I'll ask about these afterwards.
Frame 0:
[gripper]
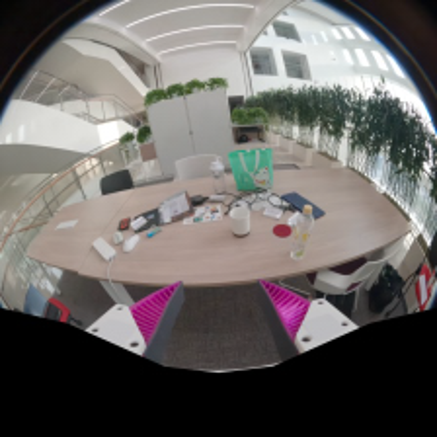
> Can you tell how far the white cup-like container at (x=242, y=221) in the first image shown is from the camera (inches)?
27.8 in
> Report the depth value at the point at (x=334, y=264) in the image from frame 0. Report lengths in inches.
21.5 in
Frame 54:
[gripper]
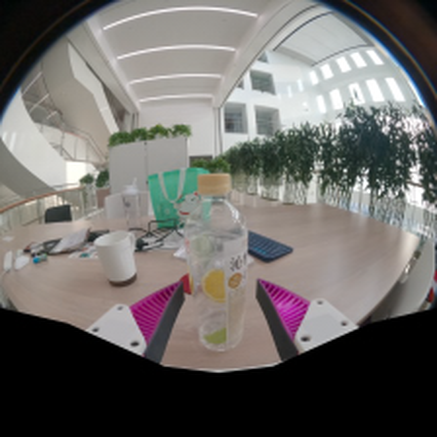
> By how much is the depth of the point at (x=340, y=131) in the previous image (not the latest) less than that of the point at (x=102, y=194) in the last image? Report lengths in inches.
22.7 in
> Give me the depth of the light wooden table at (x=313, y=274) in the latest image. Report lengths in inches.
13.3 in
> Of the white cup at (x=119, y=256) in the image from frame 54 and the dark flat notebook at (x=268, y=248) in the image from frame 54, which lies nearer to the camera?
The white cup
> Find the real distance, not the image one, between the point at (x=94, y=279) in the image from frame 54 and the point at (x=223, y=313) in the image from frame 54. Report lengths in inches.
14.5 in
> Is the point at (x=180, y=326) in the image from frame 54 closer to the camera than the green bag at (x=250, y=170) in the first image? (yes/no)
Yes
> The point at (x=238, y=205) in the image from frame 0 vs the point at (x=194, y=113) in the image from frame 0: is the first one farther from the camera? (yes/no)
No
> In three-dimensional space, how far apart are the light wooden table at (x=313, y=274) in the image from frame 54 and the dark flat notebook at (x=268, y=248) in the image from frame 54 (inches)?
6.5 in
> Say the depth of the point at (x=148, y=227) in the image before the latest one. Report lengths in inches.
35.1 in
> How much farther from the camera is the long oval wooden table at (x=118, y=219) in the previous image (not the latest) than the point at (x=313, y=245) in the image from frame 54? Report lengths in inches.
21.6 in
